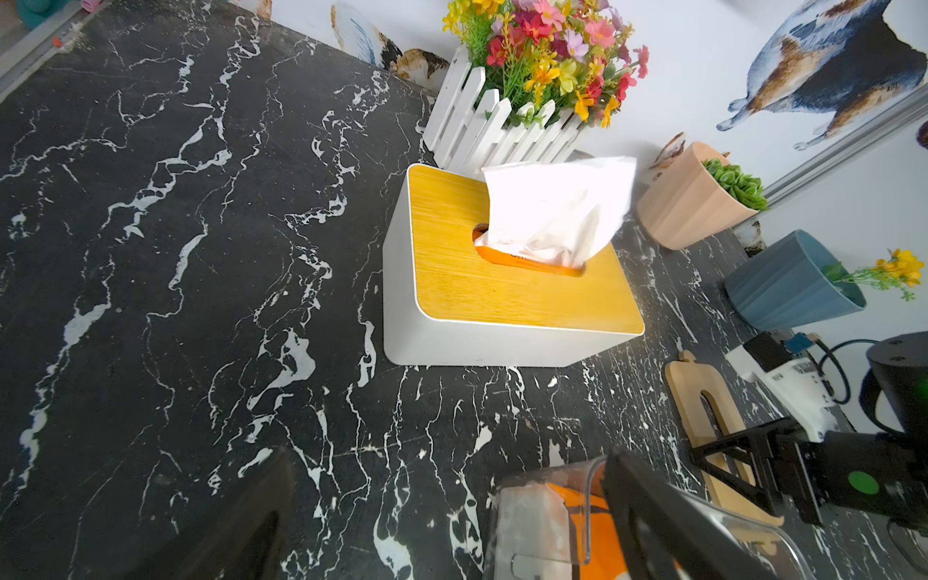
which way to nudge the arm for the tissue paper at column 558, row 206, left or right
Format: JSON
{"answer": "right"}
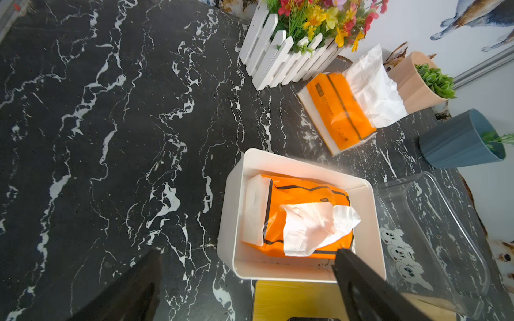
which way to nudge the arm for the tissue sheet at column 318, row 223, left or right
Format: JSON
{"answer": "right"}
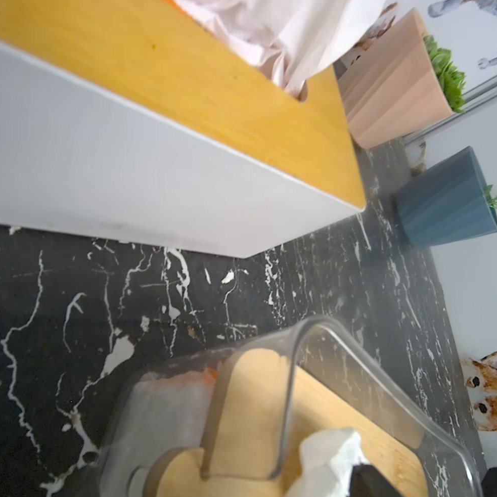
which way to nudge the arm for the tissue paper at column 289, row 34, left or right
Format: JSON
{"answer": "right"}
